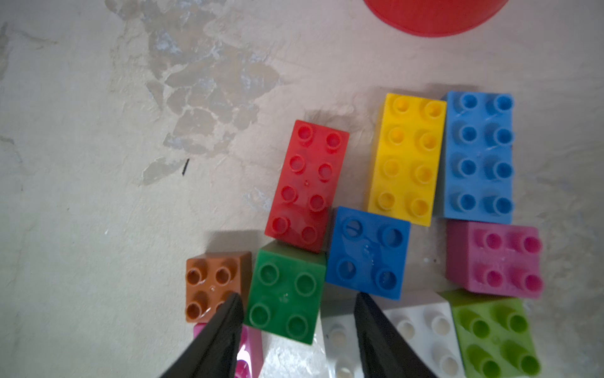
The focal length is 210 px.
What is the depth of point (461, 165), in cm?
10.9
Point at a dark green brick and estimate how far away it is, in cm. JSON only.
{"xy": [285, 291], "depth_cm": 9.2}
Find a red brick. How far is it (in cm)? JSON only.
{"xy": [307, 186], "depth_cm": 11.8}
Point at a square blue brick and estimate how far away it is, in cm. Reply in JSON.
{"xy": [367, 252], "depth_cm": 9.3}
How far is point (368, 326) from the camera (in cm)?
7.9
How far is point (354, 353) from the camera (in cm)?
10.5
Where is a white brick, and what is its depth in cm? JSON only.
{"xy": [422, 323], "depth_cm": 10.5}
